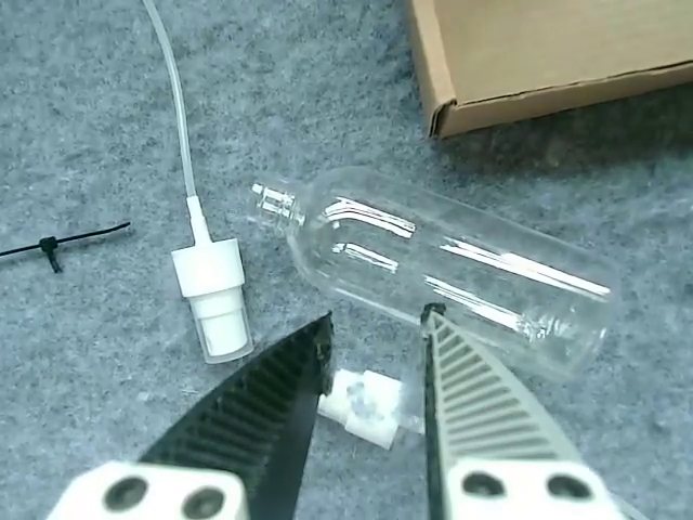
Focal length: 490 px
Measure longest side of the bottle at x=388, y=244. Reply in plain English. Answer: The longest side of the bottle at x=388, y=244 is approximately 133 mm.
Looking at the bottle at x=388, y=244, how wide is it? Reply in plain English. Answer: The breadth of the bottle at x=388, y=244 is about 46 mm.
